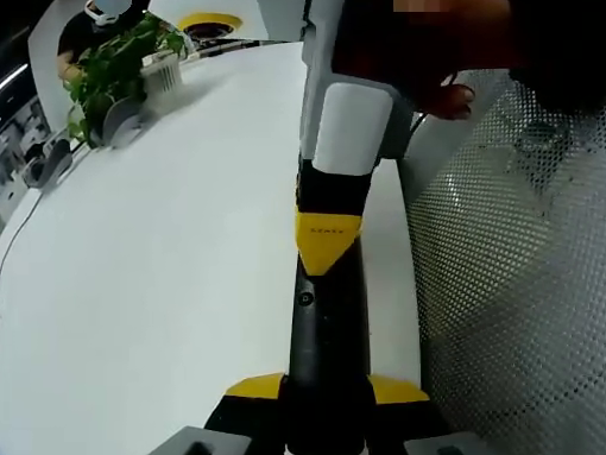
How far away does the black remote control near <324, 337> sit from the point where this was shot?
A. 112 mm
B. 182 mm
A.
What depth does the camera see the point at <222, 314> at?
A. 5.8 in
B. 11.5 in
A.
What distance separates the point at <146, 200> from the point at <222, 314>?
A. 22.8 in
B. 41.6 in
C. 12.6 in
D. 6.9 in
D.
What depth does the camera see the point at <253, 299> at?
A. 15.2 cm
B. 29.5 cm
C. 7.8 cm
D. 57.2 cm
A.
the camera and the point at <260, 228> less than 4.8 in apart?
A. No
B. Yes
A.
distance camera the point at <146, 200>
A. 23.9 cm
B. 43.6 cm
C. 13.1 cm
A.
